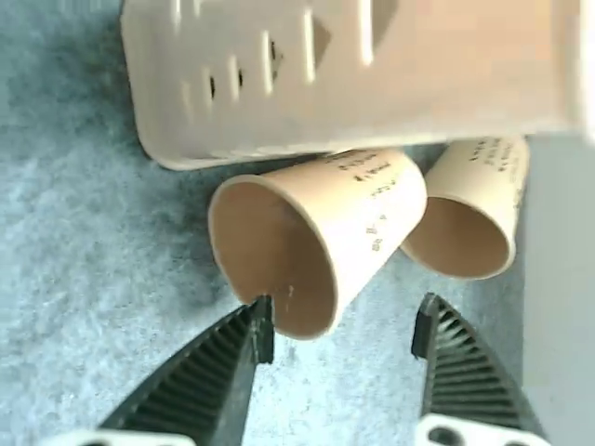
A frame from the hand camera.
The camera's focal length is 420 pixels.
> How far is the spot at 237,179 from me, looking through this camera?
~16.1 centimetres.
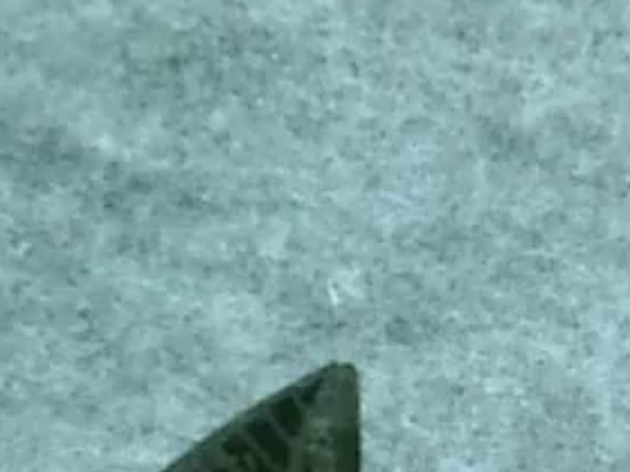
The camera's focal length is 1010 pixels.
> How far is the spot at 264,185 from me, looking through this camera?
~13.1 centimetres.
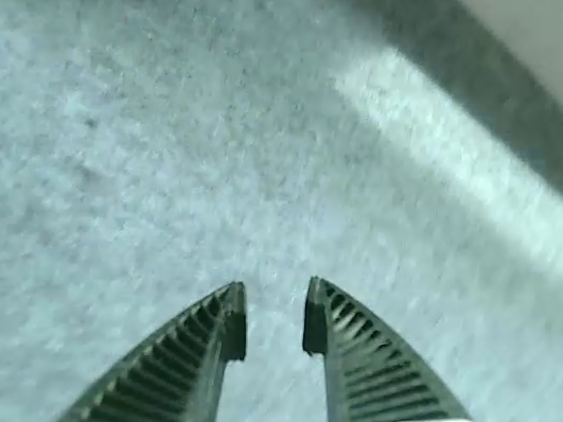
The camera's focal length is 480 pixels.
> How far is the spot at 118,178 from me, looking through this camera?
~20.7 centimetres.
